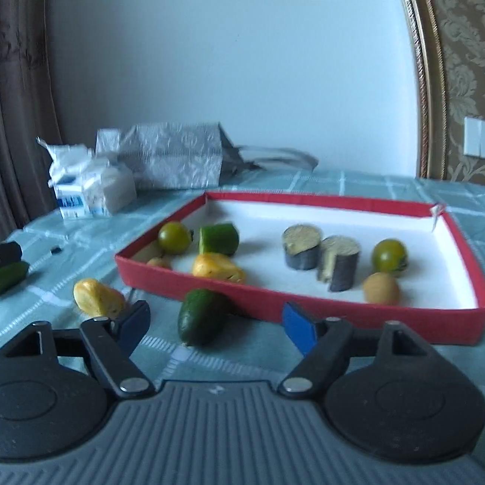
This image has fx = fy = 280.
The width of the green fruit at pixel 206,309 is three centimetres.
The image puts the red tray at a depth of thirty centimetres.
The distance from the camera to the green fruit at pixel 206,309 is eighteen centimetres.
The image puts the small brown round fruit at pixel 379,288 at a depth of seventeen centimetres.
